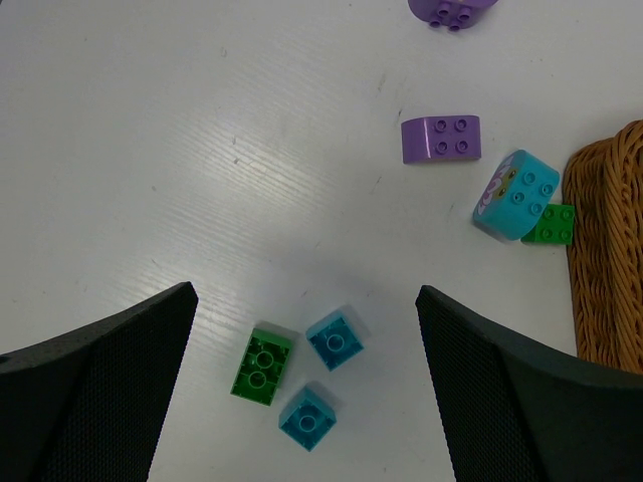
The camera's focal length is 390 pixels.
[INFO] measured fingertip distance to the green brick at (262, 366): 160 mm
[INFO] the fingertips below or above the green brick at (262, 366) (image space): above
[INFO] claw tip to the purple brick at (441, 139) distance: 197 mm
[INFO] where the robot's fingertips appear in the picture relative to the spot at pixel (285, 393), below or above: above
